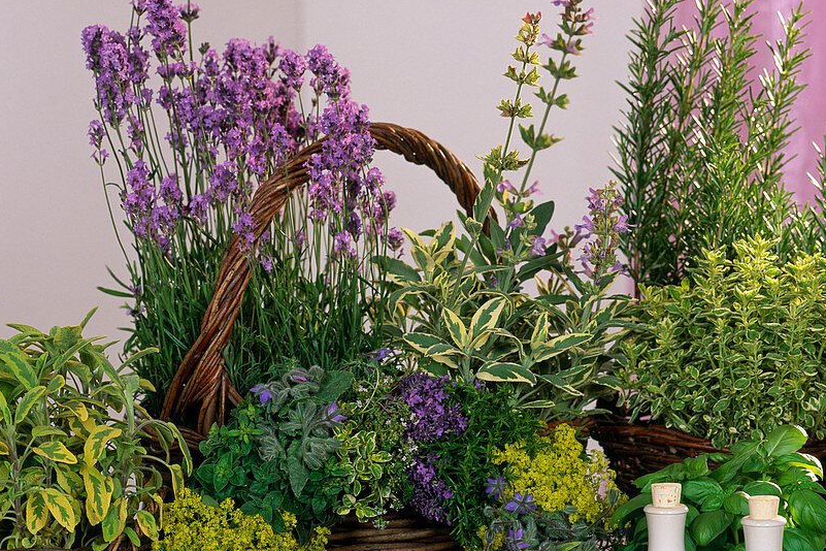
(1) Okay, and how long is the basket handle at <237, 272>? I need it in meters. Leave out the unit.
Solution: 0.30
